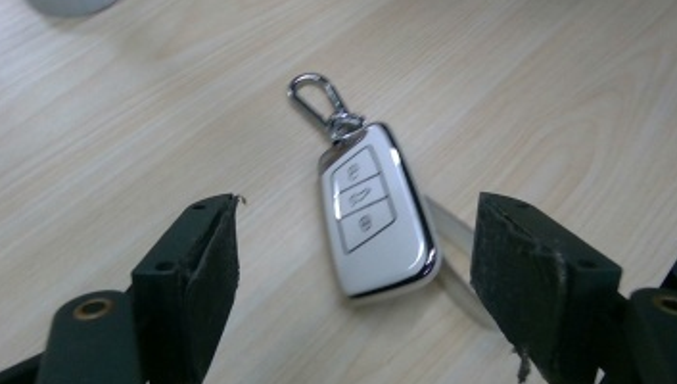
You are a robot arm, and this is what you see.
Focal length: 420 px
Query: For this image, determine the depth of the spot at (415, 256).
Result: Around 14.5 centimeters.
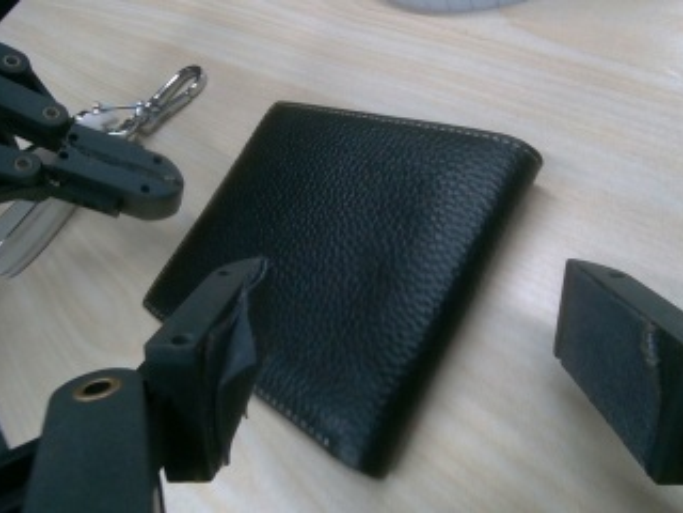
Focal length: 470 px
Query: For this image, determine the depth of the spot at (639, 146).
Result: Around 13.2 centimeters.
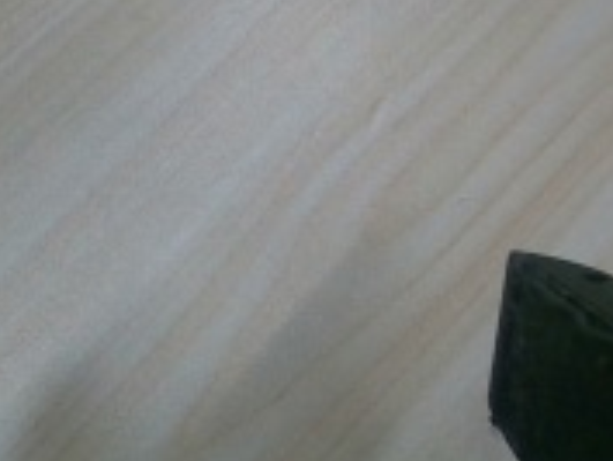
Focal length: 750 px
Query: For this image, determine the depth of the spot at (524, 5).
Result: Around 15.9 centimeters.
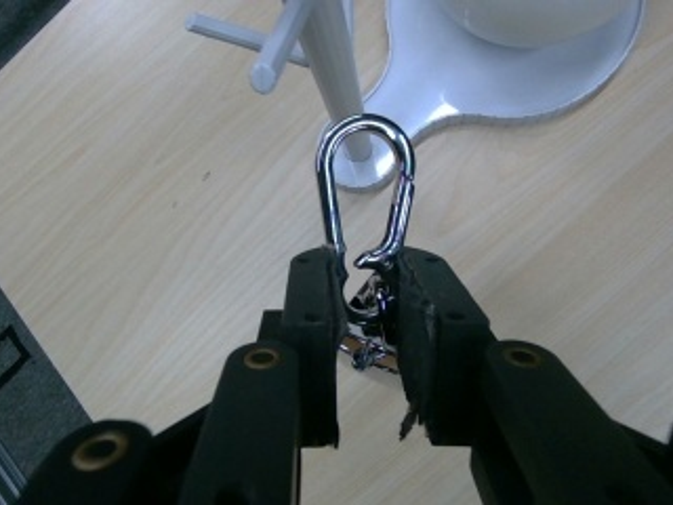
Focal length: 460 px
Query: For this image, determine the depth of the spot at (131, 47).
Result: Around 36.9 centimeters.
